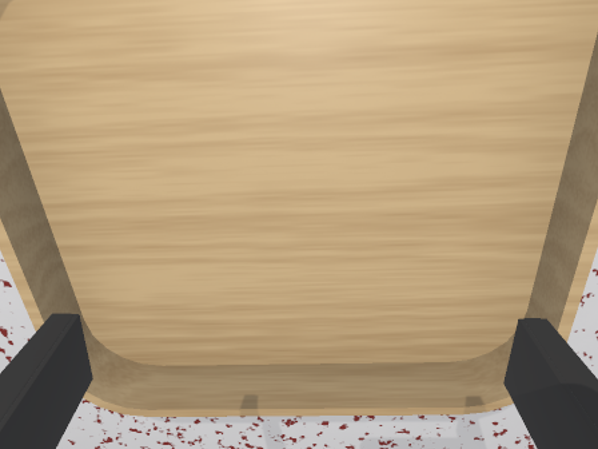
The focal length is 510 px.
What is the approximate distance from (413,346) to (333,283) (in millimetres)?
63

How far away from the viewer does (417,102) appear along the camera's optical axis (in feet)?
0.689

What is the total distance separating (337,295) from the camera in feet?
0.869

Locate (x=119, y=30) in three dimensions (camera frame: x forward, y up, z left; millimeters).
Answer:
(197, 75, 70)

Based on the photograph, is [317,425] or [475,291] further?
[317,425]

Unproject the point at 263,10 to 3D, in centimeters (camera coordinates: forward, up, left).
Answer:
(19.3, 8.1, 1.3)

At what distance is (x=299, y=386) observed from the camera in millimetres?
278

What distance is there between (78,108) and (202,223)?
7.3 centimetres

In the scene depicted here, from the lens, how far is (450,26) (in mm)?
194

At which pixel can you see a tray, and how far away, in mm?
(295, 174), 228 mm

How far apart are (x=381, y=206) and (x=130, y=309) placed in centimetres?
14.5

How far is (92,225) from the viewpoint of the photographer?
0.804ft

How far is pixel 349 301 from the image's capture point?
266 millimetres

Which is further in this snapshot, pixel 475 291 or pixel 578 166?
pixel 475 291

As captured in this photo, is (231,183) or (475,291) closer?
(231,183)

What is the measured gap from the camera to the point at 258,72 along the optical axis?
8.07 inches

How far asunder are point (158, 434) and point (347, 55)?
270 mm

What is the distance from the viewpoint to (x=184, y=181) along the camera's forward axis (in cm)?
23.1
